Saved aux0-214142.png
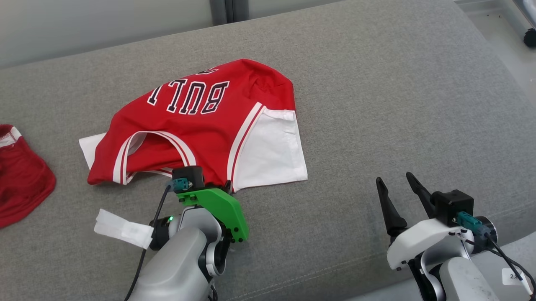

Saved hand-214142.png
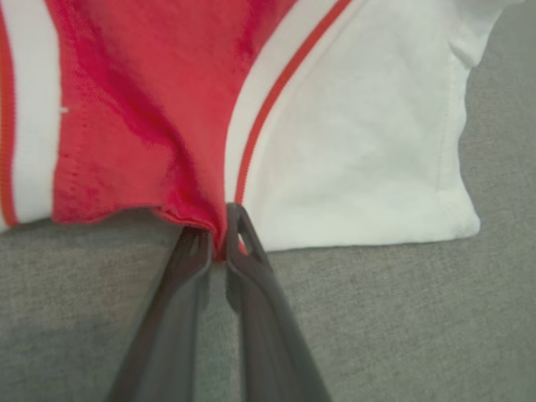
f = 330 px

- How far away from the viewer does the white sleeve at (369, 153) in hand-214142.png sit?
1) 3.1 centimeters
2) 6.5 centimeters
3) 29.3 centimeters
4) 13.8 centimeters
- 4
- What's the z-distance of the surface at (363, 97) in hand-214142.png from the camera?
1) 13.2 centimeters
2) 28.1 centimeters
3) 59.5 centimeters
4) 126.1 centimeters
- 1
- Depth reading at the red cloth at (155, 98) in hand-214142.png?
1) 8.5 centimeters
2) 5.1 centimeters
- 1
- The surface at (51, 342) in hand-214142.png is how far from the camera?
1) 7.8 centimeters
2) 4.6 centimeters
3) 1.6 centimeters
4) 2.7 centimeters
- 1
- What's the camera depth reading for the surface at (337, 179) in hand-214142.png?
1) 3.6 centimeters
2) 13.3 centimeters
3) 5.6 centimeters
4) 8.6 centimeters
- 2
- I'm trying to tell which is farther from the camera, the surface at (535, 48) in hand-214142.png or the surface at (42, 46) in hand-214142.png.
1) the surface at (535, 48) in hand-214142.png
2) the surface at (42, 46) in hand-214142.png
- 1
